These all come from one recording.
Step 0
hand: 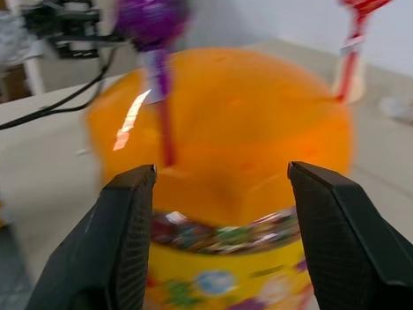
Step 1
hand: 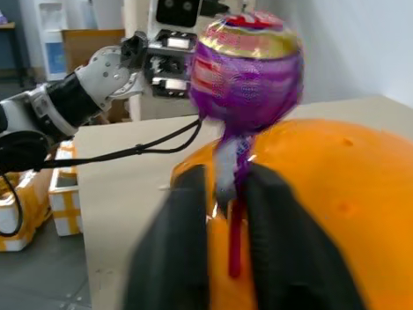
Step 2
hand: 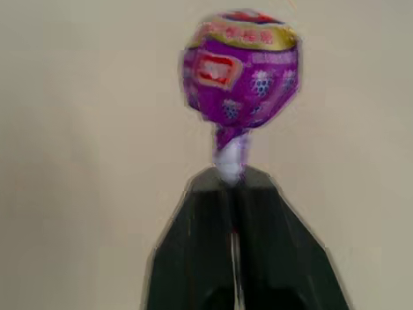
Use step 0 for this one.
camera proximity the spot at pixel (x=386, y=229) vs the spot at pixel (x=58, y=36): the spot at pixel (x=386, y=229)
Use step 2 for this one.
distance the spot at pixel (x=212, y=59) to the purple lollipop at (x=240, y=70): 0.7 centimetres
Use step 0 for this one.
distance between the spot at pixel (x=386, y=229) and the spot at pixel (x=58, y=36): 32.9 centimetres
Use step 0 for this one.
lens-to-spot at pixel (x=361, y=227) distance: 6.5 centimetres
